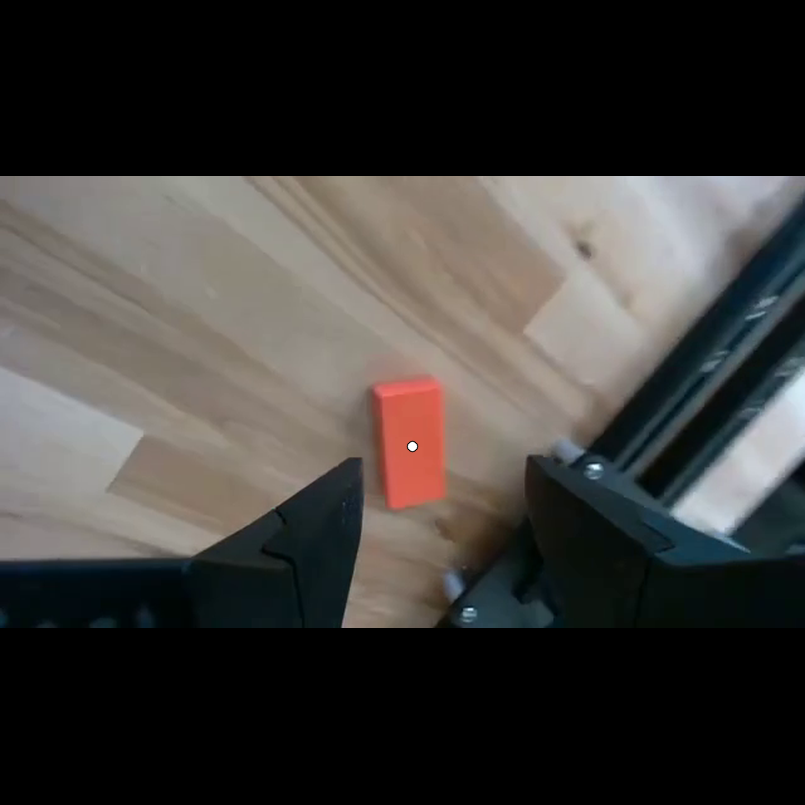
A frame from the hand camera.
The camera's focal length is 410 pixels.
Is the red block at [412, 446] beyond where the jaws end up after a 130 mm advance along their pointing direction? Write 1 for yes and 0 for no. 0
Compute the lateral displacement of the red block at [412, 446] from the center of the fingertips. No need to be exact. 9 mm to the left
